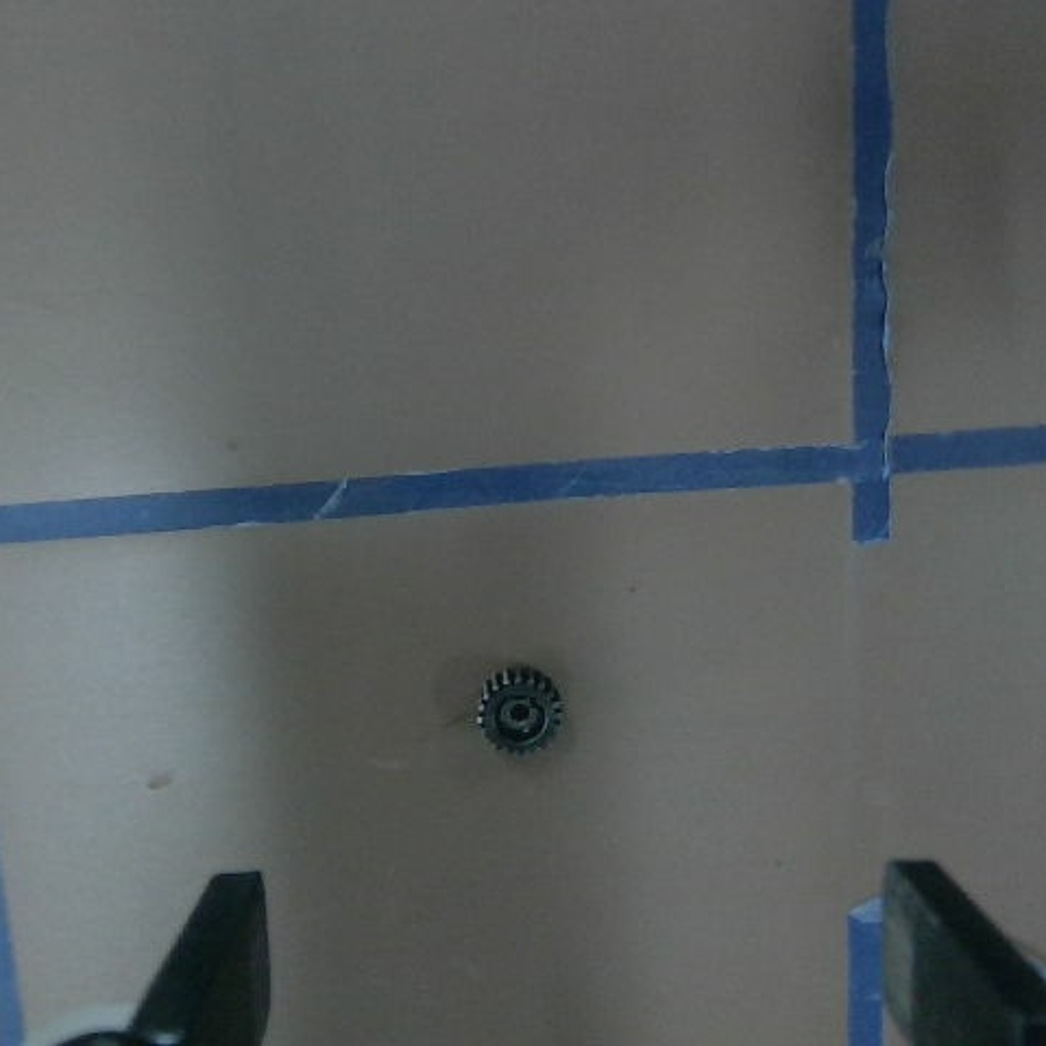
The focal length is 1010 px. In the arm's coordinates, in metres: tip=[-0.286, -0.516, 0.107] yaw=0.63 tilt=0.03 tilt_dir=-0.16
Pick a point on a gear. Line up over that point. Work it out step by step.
Gear: at (521, 707)
Going straight down, the gripper lands at: (528, 691)
Offset right in the picture: about -0.002 m
Offset up in the picture: about -0.005 m
Picture right, in the arm's axes = (cos(yaw), sin(yaw)) = (cos(0.63), sin(0.63)) = (0.808, 0.589)
Picture up, in the arm's axes = (-sin(yaw), cos(yaw)) = (-0.589, 0.808)
Move = offset right * picture right + offset up * picture up = -0.002 * (0.808, 0.589) + (-0.005) * (-0.589, 0.808) = (0.001, -0.005) m
New position = tip + move = (-0.286, -0.516) + (0.001, -0.005) = (-0.285, -0.521) m
Distance to move = sqrt(0.001^2 + (-0.005)^2) = 0.005 m
Lined up already (within 0.02 m)? 0.005 < 0.02, so yes
